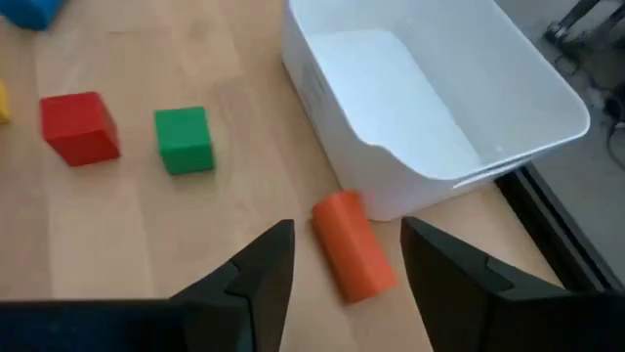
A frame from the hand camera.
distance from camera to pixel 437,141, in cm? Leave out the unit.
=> 25.4
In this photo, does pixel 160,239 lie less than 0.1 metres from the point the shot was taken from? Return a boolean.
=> false
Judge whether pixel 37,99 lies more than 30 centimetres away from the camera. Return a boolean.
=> false
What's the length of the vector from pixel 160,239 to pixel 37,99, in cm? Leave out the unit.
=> 13.1
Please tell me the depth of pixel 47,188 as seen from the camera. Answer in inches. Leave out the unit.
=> 7.2
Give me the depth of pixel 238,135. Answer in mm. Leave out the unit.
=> 227
